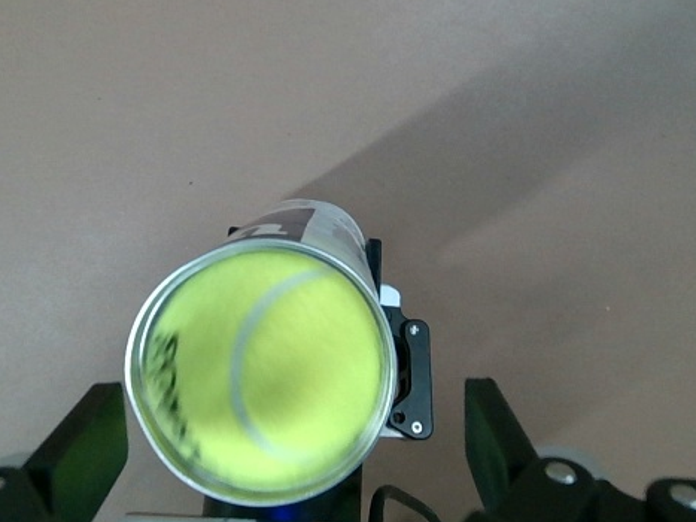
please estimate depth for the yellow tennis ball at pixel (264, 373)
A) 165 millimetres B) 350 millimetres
A)

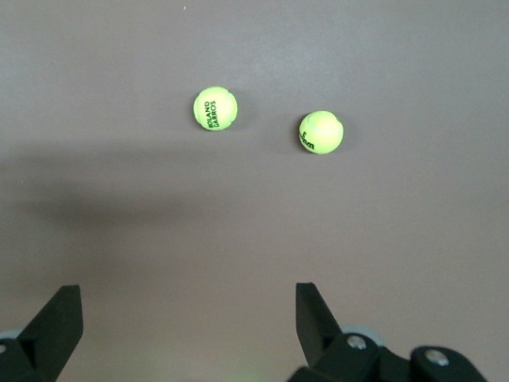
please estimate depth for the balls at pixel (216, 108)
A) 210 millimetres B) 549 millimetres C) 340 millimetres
B)

